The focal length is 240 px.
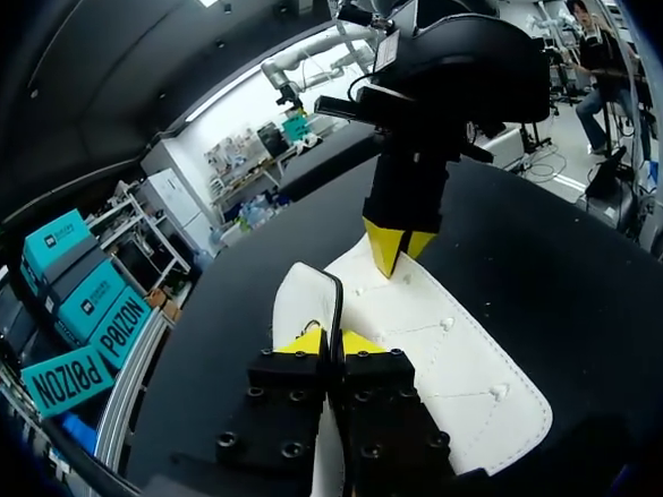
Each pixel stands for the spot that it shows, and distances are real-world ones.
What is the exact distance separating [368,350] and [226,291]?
43.8cm

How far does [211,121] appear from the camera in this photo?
13.186 feet

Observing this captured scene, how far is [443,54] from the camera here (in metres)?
0.07

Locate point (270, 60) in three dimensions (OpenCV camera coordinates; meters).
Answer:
(-0.321, -0.982, 0.940)

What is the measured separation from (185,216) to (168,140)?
6.014 ft

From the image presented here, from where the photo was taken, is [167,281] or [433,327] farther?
[167,281]

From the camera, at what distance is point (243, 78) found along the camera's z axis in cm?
356.9

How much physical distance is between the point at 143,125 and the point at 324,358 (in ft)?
17.80

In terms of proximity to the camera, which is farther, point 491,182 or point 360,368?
point 491,182

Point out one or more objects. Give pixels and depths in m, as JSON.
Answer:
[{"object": "bag", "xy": [457, 354], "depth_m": 0.096}]

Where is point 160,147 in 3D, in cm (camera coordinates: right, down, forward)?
(-342.7, -200.2, 358.6)

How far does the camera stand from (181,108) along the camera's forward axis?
3430mm

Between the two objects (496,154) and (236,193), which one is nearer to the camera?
(496,154)

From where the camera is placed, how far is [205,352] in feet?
1.03

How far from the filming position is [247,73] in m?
3.47

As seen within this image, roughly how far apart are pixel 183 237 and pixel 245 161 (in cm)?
204.6

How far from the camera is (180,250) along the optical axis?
3415 millimetres

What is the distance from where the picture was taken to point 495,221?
21.2 cm
